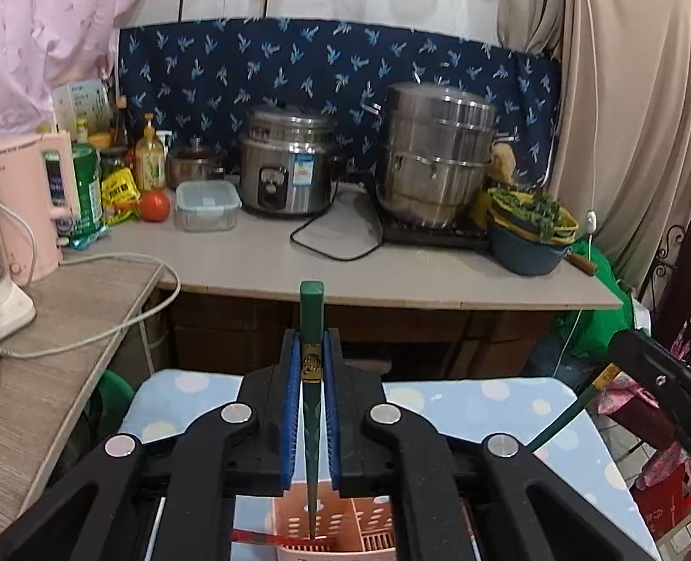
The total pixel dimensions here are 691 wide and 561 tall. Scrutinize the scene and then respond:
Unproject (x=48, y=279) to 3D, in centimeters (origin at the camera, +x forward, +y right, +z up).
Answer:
(51.0, -50.9, -1.3)

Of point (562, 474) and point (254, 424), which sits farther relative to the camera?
point (562, 474)

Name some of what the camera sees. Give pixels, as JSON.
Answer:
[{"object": "pink caddy", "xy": [341, 550]}]

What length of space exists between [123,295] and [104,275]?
0.079 meters

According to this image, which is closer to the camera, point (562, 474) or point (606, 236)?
point (562, 474)

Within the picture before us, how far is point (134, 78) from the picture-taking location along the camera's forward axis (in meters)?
0.927

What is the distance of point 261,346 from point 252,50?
823 millimetres

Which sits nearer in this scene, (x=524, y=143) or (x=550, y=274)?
(x=550, y=274)

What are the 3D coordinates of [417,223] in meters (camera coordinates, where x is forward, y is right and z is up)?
(0.879, 0.171, 0.131)

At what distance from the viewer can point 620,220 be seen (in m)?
1.139

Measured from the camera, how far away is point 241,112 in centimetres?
103.8

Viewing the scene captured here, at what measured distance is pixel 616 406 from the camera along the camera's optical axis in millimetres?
876

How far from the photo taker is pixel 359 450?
7.7cm

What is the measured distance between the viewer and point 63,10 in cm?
54.5

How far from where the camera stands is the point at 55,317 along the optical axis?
1.456 feet

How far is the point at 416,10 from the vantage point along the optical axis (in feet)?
3.247

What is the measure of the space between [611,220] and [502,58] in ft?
2.339

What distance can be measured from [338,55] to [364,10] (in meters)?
0.222
